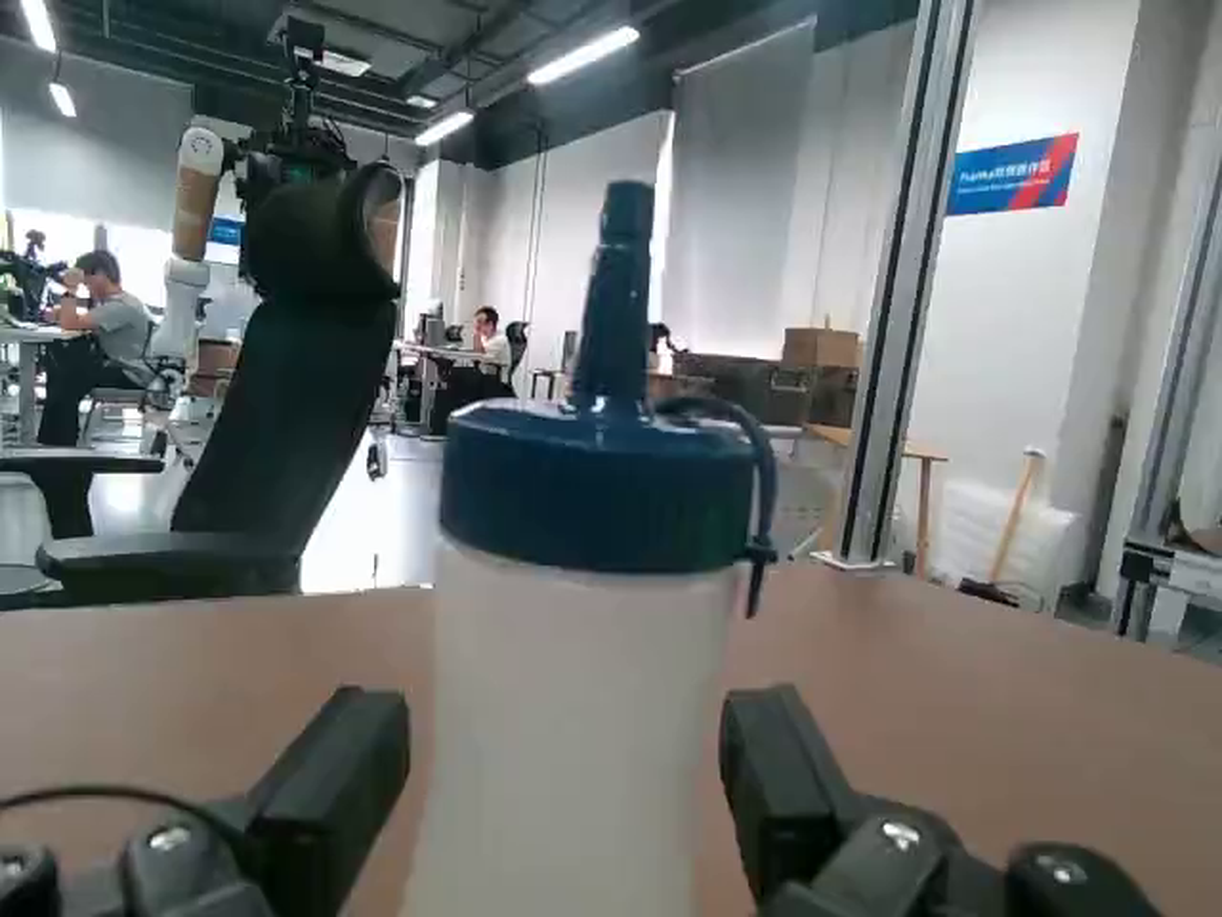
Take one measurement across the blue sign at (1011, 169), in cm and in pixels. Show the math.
True size ~ 30.5 cm
Edges: (1009, 143), (1015, 210)
Size in pixels = sqrt((1015 - 1009)**2 + (210 - 143)**2) = 67 px
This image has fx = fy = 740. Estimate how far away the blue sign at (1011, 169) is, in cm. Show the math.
Distance from the camera = focal length * true size / size in pixels = 740 * 30.5 / 67 = 336.9 cm
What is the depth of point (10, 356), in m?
4.034
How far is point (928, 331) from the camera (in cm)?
359.0
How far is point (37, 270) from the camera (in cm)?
484.0
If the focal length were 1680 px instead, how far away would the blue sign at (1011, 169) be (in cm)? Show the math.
Distance from the camera = focal length * true size / size in pixels = 1680 * 30.5 / 67 = 764.8 cm
